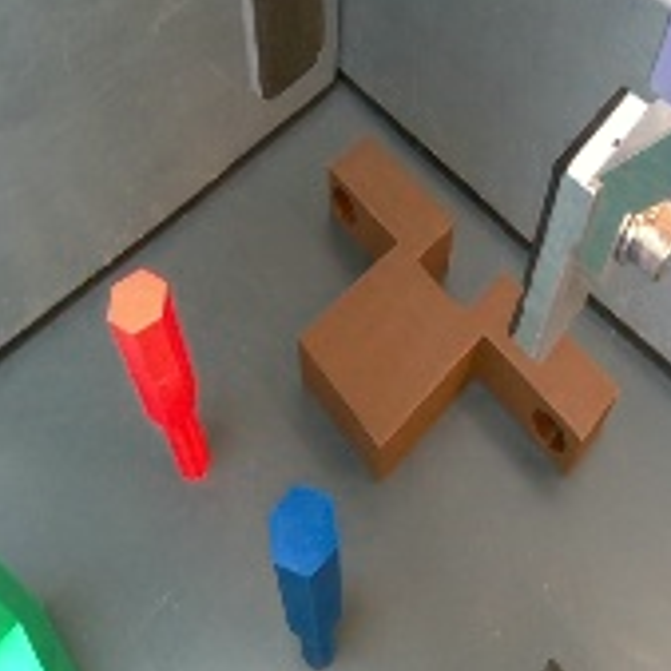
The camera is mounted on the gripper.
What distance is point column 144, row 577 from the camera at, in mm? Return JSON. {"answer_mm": 287}
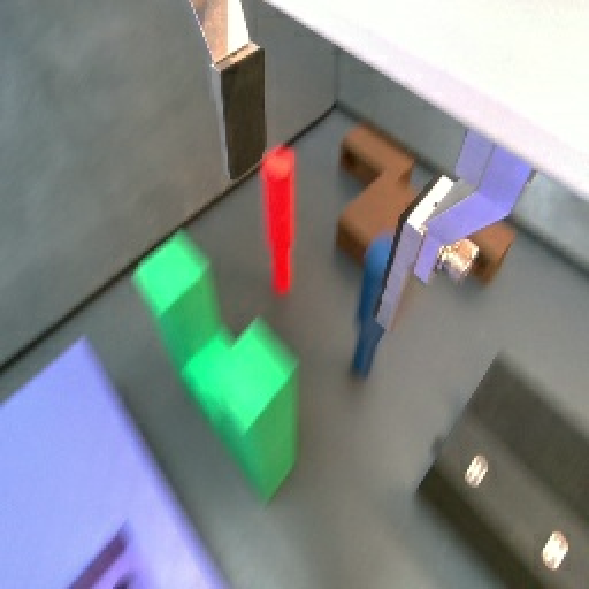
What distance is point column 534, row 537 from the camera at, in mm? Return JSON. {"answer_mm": 221}
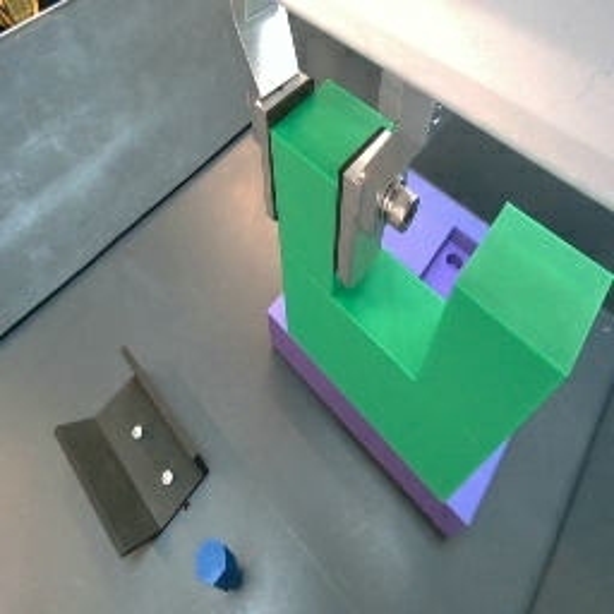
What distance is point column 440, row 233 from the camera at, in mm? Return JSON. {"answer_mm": 422}
